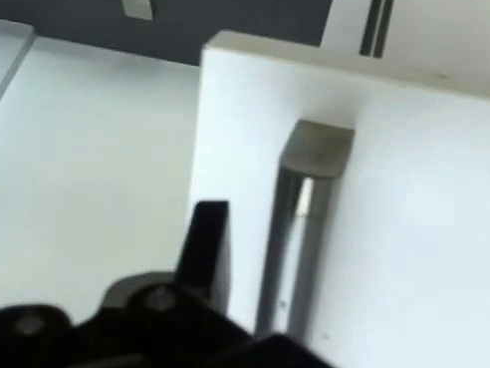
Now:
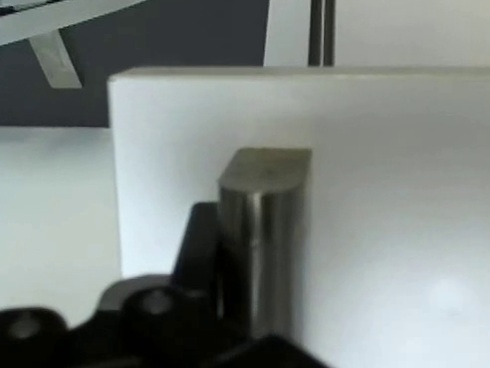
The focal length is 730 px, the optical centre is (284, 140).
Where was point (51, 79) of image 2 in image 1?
[127, 8]
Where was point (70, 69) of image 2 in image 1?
[146, 2]
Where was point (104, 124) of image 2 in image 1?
[164, 57]
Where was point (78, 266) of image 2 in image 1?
[122, 179]
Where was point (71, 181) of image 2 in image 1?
[127, 102]
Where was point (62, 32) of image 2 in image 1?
out of view
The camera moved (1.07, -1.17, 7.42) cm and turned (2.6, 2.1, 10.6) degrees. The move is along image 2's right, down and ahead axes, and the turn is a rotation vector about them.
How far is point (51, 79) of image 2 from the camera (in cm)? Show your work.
Same point in image 1: (127, 8)
Lens distortion: small
Corrected for the turn = (127, 8) rotated by (-2.6, -2.1, -10.6) degrees = (81, 74)
Disparity in x = 81 - 51 = 30 px
Pixels from centre = 81 - 284 = -203 px
Depth = (focal length · move right - pixels from centre · move ahead) / disparity = (730 · 1.07 - (-203) · 7.42) / 30 = (781.1 - (-1506.26)) / 30 = 2287.36 / 30 = 76.2 cm
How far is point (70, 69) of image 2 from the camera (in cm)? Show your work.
Same point in image 1: (146, 2)
Lens distortion: small
Corrected for the turn = (146, 2) rotated by (-2.6, -2.1, -10.6) degrees = (99, 65)
Disparity in x = 99 - 70 = 29 px
Pixels from centre = 99 - 284 = -185 px
Depth = (focal length · move right - pixels from centre · move ahead) / disparity = (730 · 1.07 - (-185) · 7.42) / 29 = (781.1 - (-1372.7)) / 29 = 2153.8 / 29 = 74.3 cm
